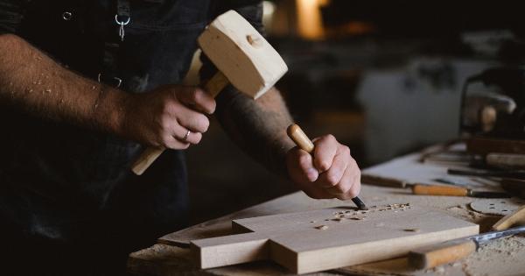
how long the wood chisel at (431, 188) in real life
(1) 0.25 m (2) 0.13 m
(1) 0.25 m
